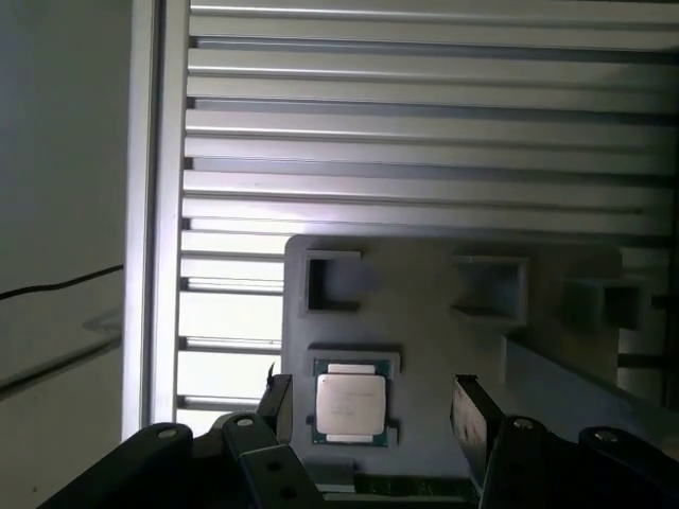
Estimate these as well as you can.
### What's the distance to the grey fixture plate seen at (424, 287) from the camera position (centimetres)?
26.8

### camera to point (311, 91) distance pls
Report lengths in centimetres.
27.3

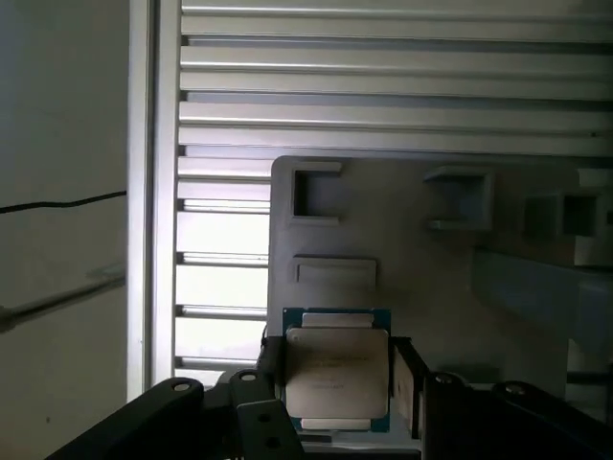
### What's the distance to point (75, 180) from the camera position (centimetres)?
112.5

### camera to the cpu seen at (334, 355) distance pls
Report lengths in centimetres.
15.5

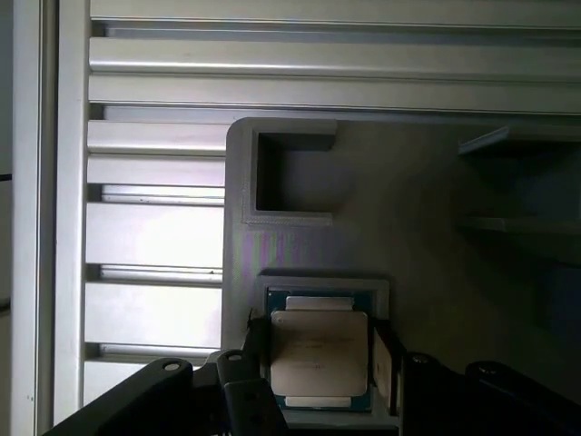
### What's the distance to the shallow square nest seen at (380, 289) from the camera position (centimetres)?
15.9

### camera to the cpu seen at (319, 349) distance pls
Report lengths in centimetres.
15.5

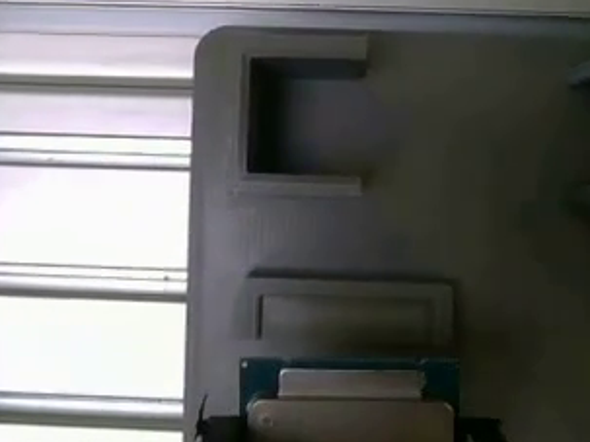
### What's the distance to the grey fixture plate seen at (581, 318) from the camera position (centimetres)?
22.3

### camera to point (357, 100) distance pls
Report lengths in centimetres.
22.1

